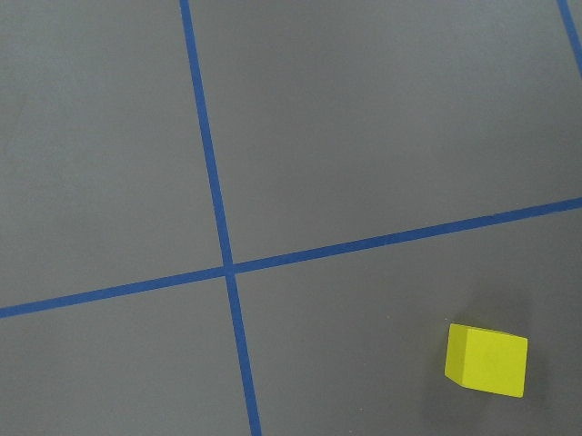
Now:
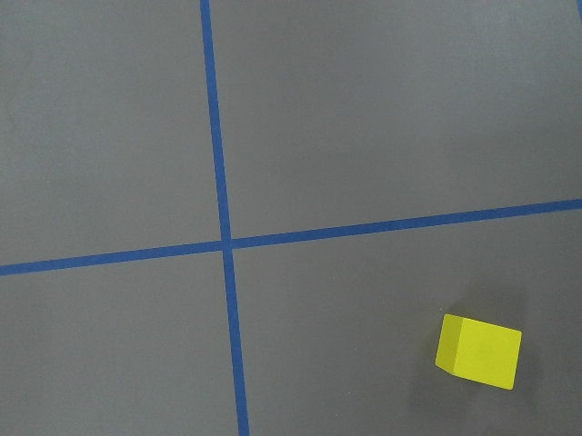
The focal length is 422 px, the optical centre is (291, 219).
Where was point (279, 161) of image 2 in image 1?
[275, 183]
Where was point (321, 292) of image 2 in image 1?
[326, 310]
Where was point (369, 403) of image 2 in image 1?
[382, 418]
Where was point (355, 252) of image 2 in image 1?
[356, 269]
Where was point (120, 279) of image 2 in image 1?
[127, 311]
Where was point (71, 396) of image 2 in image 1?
[87, 430]
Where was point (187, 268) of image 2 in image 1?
[192, 296]
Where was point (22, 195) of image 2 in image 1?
[26, 235]
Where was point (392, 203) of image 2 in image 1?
[390, 216]
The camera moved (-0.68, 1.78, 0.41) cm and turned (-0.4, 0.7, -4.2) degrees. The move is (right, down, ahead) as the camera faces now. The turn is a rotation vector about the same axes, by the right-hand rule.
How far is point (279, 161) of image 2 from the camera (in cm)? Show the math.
In image 1: (275, 183)
Lens distortion: small
Without the rotation = (275, 183) rotated by (0.4, -0.7, 4.2) degrees = (273, 179)
Parallax in y = 179 - 161 = 18 px
Pixels from centre = 179 - 219 = -40 px
Depth = (focal length * move down - pixels from centre * move ahead) / parallax = (422 * 1.78 - (-40) * 0.41) / 18 = (751.16 - (-16.4)) / 18 = 767.56 / 18 = 42.6 cm
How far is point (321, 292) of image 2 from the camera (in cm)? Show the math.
In image 1: (326, 310)
Lens distortion: small
Without the rotation = (326, 310) rotated by (0.4, -0.7, 4.2) degrees = (314, 309)
Parallax in y = 309 - 292 = 17 px
Pixels from centre = 309 - 219 = 90 px
Depth = (focal length * move down - pixels from centre * move ahead) / parallax = (422 * 1.78 - 90 * 0.41) / 17 = (751.16 - 36.9) / 17 = 714.26 / 17 = 42.0 cm
